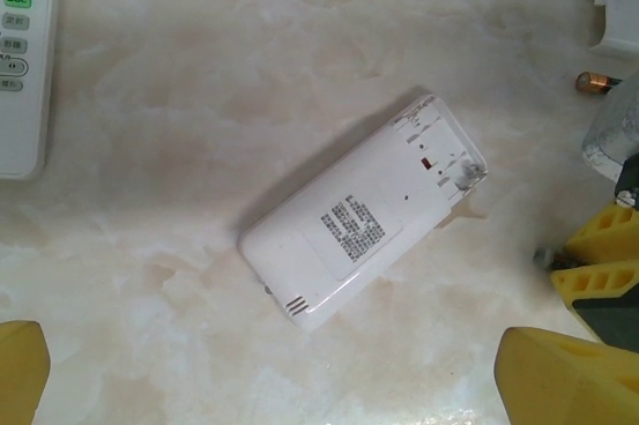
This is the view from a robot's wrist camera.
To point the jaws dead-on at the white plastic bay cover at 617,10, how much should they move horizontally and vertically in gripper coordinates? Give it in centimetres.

right: 20.7 centimetres; up: 4.6 centimetres

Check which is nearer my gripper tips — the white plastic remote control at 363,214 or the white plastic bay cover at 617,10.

the white plastic remote control

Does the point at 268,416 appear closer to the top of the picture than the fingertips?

no

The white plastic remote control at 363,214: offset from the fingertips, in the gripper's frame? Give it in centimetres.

right: 4.2 centimetres; down: 3.3 centimetres; forward: 11.2 centimetres

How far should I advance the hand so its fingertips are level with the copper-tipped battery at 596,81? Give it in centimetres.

about 18.8 centimetres

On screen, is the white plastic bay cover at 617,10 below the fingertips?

no

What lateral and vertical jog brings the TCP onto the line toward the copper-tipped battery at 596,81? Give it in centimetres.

right: 18.5 centimetres; up: 1.1 centimetres

